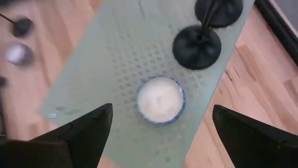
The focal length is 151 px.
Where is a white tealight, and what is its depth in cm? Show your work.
Pixel: (160, 100)
Edges: (136, 100), (184, 100)
Span in pixels = 184 - 136 = 48 px
Physical span ~ 5.9 cm
Distance from the camera = focal length * physical span / span in pixels = 151 * 5.9 / 48 = 18.6 cm
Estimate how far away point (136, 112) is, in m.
0.217
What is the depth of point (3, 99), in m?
0.421
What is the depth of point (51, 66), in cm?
42.4
